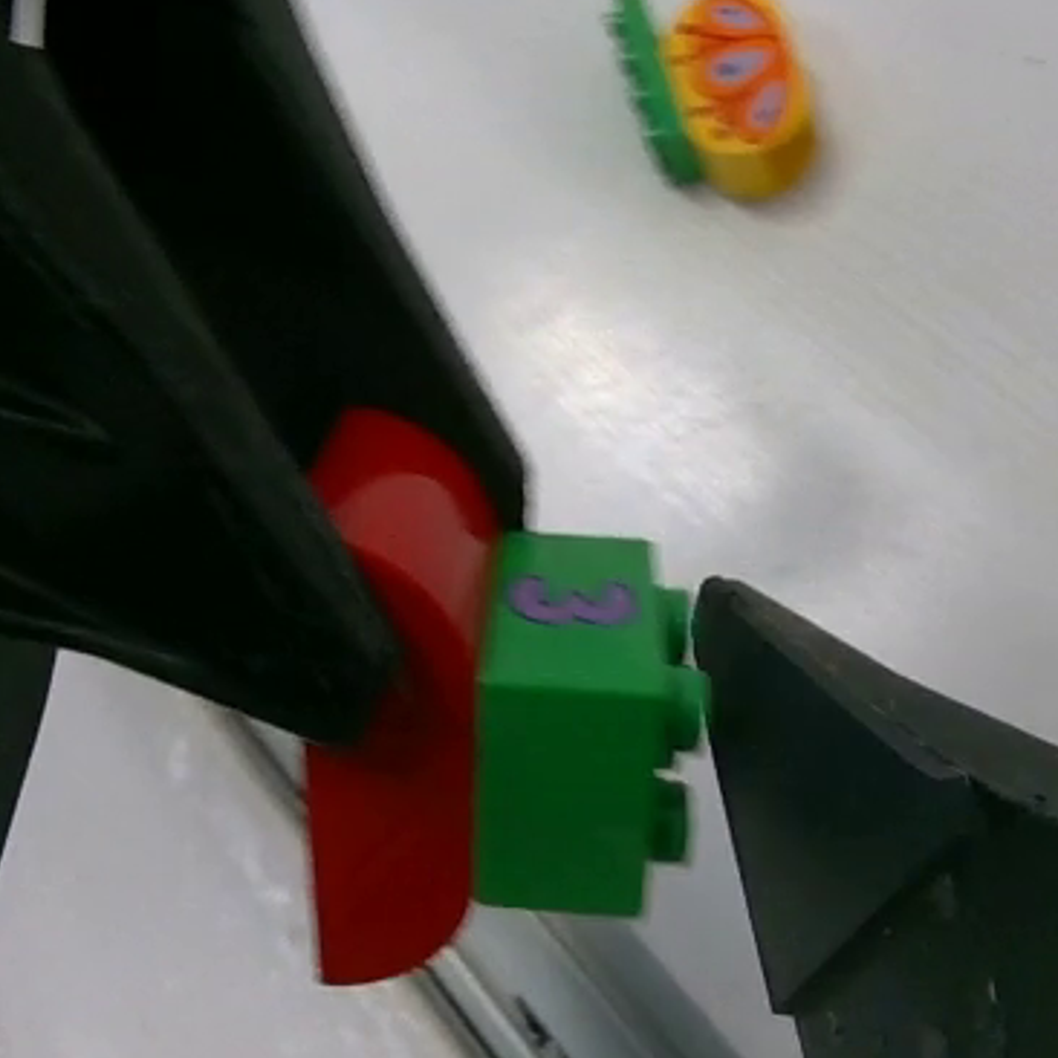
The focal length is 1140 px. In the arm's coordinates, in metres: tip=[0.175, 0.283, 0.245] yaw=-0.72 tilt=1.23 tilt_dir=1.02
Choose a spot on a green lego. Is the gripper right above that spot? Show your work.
Green lego: pixel (591, 698)
Going straight down, the gripper lands at: (368, 606)
Gap right in the picture ≈ 0.037 m
Gap up in the picture ≈ -0.016 m
Picture right, in the arm's axes = (cos(yaw), sin(yaw)) = (cos(-0.72), sin(-0.72)) = (0.752, -0.659)
Picture up, in the arm's axes = (-sin(yaw), cos(yaw)) = (0.659, 0.752)
Move = gap right × picture right + gap up × picture up = 0.037 × (0.752, -0.659) + (-0.016) × (0.659, 0.752) = (0.017, -0.036) m
New position = tip + move = (0.175, 0.283) + (0.017, -0.036) = (0.192, 0.247) m
Length of the move = √(0.017² + (-0.036)²) = 0.040 m
Lined up (within 0.02 m)? 0.040 ≥ 0.02, so no
